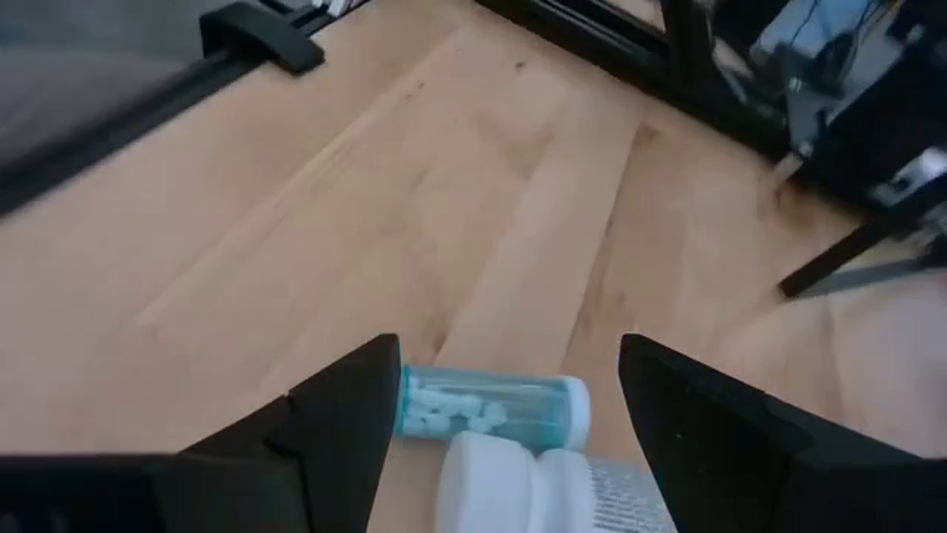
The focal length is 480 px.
Input: What's the sideways correction so the jaws line up with the white bottle at (531,473)?
Output: Right 0.3 in.
Input: To point directly at the teal vial at (489,407), which way does the arm need to shift in the wrist camera view, upward or downward?
Output: Down.
Input: Robot, how far up or down in your own frame do you need to shift to line up with the white bottle at (531,473)?
Output: Down 1.9 in.
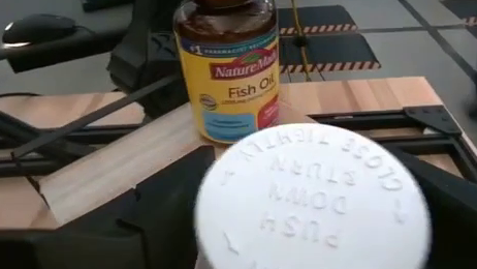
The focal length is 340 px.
Input: What's the sideways correction so the jaws line up with the Nature Made fish oil jar?
Output: Left 1.4 in.
Input: To point directly at the Nature Made fish oil jar, which way does the arm need to shift in the wrist camera view, upward or downward?
Output: Up.
